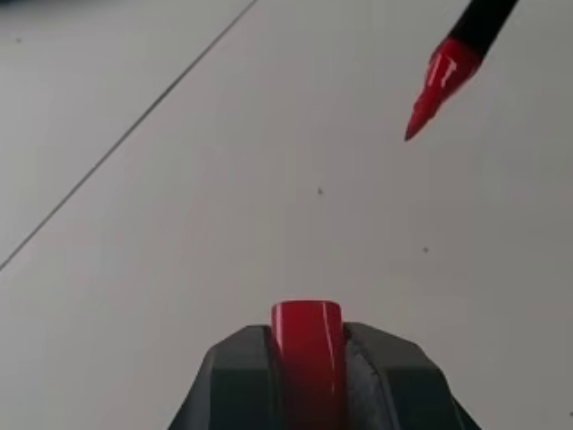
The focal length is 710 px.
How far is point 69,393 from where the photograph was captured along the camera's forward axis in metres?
0.196

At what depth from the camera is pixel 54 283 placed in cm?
23.8

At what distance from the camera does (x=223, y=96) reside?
32.8 centimetres

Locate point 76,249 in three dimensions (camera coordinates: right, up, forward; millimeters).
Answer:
(-76, -12, 253)

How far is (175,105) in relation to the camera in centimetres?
33.0

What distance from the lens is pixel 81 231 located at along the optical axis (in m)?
0.261

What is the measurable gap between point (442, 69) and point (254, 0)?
0.246 meters

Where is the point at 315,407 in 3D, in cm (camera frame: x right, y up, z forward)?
(0.3, -2.3, 8.5)

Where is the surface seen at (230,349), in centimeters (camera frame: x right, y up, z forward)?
(-0.7, -1.6, 8.3)

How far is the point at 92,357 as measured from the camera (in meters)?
0.206

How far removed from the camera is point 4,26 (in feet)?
1.527

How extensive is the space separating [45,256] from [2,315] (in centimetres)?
3.0

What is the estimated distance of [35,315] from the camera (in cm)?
22.7

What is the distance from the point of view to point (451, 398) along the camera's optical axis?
0.073m

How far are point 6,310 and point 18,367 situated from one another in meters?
0.031
